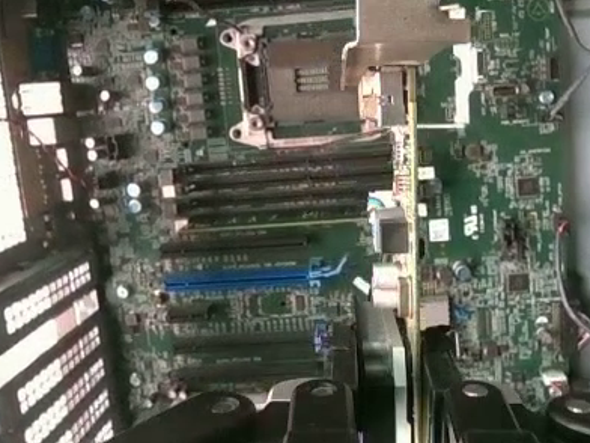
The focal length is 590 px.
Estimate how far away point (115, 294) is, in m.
0.370
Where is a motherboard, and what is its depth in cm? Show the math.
Location: (271, 186)
Endpoints: (80, 170), (560, 152)
Size in the image = √((560 - 80)² + (170 - 152)²) = 480 px
Real size ≈ 28.5 cm
Distance from the camera = focal length × real size / size in the image = 590 × 28.5 / 480 = 35.0 cm
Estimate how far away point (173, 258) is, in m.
0.360
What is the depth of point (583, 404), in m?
0.102
